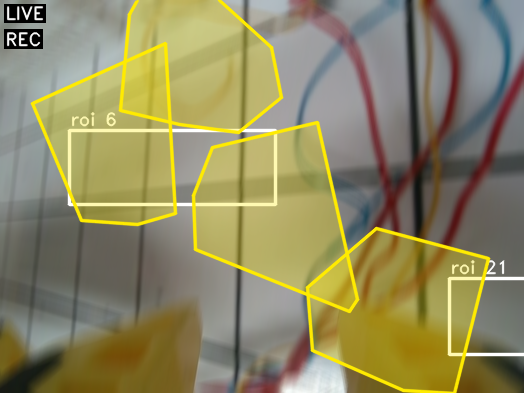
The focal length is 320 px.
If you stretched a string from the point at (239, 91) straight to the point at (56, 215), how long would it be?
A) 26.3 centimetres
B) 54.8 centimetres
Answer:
A
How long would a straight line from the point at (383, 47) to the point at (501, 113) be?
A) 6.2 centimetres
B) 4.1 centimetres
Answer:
A
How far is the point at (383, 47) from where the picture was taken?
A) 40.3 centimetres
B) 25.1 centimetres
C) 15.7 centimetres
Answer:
C
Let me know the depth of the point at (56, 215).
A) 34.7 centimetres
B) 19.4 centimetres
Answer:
A
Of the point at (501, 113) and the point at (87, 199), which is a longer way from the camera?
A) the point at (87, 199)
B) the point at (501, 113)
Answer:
A
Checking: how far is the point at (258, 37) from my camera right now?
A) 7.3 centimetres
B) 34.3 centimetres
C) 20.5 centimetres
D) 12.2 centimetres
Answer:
C
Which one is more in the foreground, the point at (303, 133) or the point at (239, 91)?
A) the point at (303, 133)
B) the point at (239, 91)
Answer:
A
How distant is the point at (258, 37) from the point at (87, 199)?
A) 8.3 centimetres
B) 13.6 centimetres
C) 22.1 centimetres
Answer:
C
